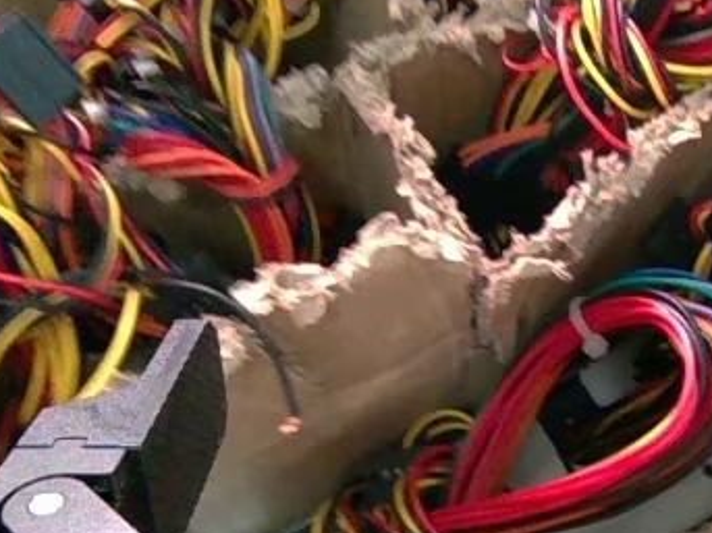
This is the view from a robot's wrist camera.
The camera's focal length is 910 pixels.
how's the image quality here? a bit soft and grainy
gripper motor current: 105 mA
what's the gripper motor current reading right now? the gripper motor current is 105 mA.
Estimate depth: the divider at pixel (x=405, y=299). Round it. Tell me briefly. The divider at pixel (x=405, y=299) appears at a camera distance of 8 in.
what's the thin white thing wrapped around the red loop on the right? it looks like a cable tie holding the wires together.
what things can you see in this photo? bundles of colourful wires, torn cardboard dividers, a white cable tie and part of a dark gripper.
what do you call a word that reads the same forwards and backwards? it's called a palindrome.
